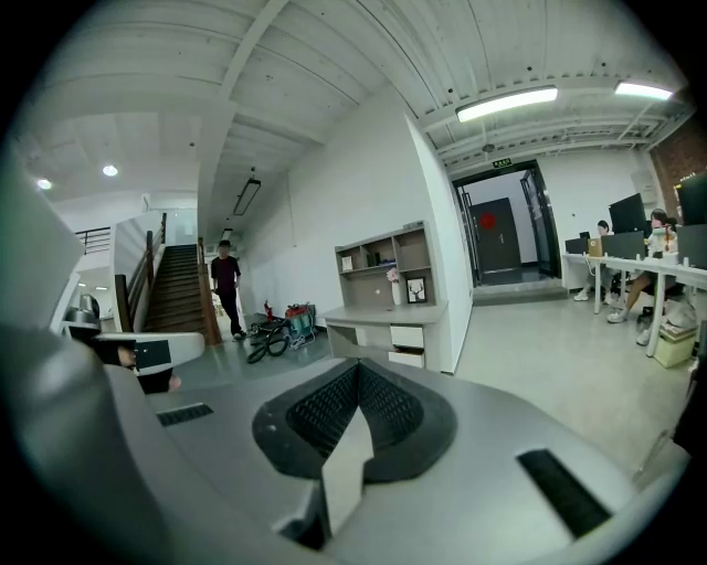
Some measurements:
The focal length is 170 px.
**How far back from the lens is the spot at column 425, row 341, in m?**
0.87m

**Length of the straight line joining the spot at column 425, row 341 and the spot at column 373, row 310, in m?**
0.50m

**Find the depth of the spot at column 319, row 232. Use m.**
1.98m

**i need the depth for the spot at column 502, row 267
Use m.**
3.12m

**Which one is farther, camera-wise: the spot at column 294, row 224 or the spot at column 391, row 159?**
the spot at column 294, row 224

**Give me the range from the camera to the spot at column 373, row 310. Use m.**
1.28m

